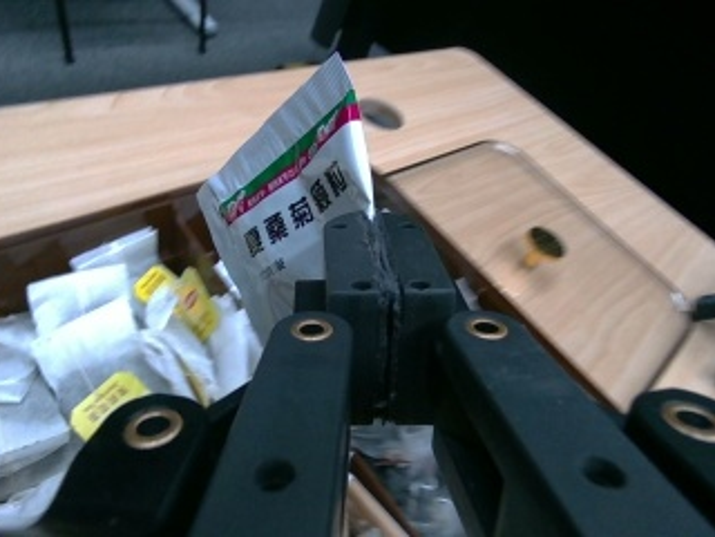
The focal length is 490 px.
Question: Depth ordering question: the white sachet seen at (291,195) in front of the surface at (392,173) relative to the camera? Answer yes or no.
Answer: Yes.

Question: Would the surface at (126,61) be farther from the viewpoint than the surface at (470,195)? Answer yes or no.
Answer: Yes.

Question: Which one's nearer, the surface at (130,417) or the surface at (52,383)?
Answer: The surface at (130,417).

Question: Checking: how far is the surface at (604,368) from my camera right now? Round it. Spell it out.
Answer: Thirty-six centimetres.

